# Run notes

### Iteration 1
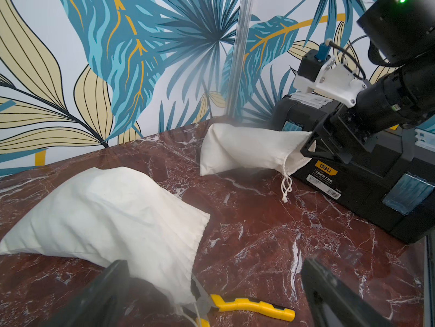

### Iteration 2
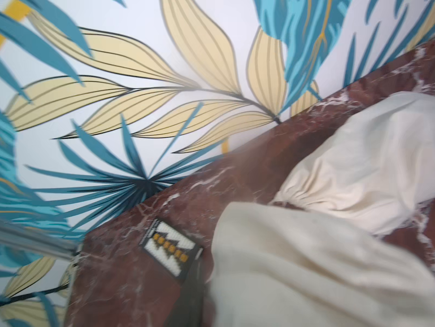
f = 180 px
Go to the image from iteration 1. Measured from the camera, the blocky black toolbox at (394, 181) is 14.8 in away.
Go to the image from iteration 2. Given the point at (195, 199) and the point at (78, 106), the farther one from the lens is the point at (195, 199).
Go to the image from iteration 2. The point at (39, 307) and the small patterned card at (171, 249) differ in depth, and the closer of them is the small patterned card at (171, 249).
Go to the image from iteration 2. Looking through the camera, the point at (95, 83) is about 11.8 in away.
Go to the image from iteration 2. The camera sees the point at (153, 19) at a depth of 10.8 in.
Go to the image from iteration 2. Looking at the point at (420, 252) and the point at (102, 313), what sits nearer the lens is the point at (420, 252).
